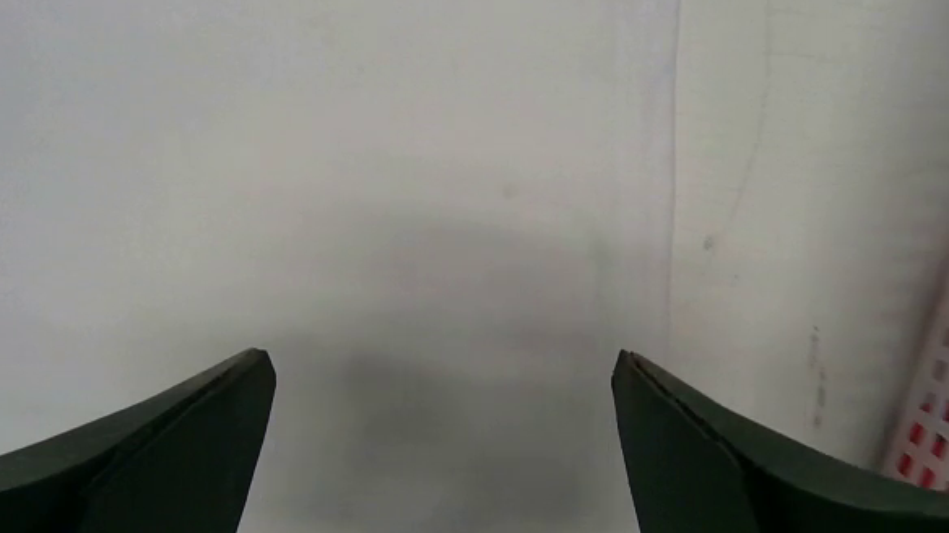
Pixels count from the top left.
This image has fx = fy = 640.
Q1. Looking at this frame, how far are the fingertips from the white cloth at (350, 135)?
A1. Something like 92 mm.

